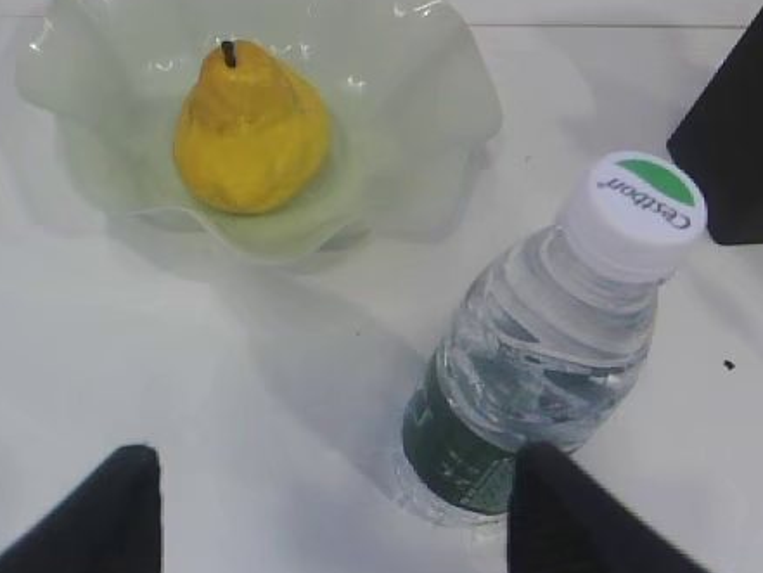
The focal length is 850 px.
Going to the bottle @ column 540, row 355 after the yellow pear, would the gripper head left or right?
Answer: right
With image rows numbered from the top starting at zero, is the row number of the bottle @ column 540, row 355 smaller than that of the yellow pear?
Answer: no
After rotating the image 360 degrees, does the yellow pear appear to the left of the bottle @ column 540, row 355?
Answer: yes
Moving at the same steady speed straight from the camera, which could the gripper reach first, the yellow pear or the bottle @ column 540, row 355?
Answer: the bottle
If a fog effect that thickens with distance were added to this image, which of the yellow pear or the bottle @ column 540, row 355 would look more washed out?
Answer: the yellow pear
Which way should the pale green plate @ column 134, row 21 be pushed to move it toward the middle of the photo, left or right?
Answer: right
